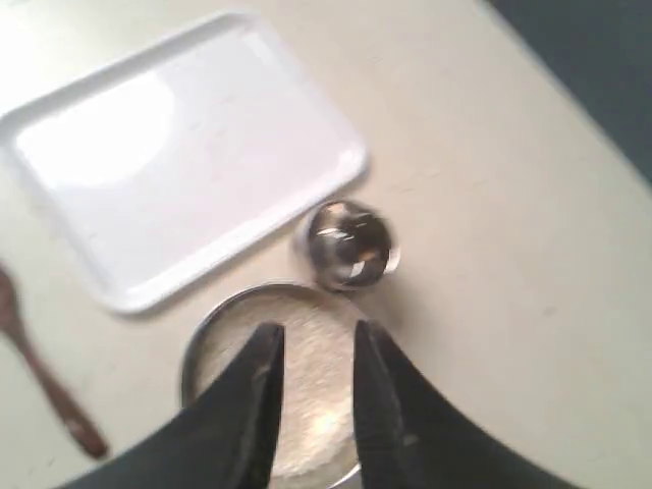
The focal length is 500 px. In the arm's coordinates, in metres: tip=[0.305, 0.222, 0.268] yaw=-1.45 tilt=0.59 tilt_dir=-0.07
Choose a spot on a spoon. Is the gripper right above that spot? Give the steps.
Spoon: pixel (83, 430)
Where the gripper would land: (268, 343)
Offset right in the image ≈ -0.128 m
Offset up in the image ≈ -0.060 m
Image right, in the arm's axes = (cos(yaw), sin(yaw)) = (cos(-1.45), sin(-1.45)) = (0.121, -0.993)
Image up, in the arm's axes = (-sin(yaw), cos(yaw)) = (0.993, 0.121)
Move = offset right * image right + offset up * image up = -0.128 * (0.121, -0.993) + (-0.060) * (0.993, 0.121) = (-0.075, 0.120) m
Goal = tip + move = (0.305, 0.222) + (-0.075, 0.120) = (0.230, 0.342) m
Length of the move = sqrt((-0.075)^2 + 0.120^2) = 0.142 m
Lined up (within 0.02 m)? 0.142 >= 0.02, so no
